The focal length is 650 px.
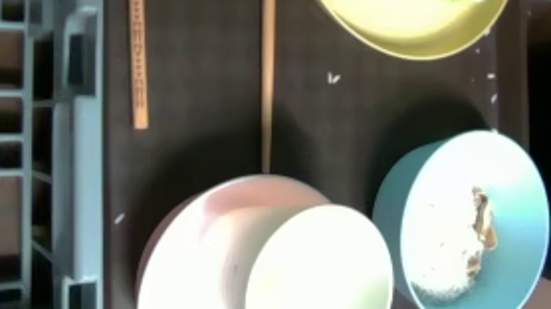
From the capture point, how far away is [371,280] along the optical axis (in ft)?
0.999

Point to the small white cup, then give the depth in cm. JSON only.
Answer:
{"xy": [322, 292], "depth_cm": 29.5}

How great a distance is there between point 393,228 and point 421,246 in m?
0.037

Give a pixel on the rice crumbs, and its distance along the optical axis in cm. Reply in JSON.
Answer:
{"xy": [446, 260], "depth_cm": 42.4}

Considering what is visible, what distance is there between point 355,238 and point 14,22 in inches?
7.35

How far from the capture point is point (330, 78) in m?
0.385

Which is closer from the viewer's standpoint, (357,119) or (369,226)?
(369,226)

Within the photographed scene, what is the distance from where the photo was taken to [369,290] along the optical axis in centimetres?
30.5

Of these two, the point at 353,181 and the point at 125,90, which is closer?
the point at 125,90

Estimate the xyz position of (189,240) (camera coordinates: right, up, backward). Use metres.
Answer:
(-0.041, -0.040, -0.310)

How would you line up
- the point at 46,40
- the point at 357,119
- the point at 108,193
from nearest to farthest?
the point at 46,40, the point at 108,193, the point at 357,119

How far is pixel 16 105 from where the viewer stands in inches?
11.78

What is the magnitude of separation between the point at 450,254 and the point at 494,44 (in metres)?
0.149

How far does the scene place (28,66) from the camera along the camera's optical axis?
296mm

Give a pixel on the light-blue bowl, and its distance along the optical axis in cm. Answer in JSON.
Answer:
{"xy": [516, 197], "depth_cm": 42.8}

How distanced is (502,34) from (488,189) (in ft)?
0.361

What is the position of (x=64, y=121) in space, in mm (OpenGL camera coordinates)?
(-80, 13, -244)

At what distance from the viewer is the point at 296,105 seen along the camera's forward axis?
1.232ft

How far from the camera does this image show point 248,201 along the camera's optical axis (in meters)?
0.319

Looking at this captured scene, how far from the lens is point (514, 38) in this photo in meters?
0.453
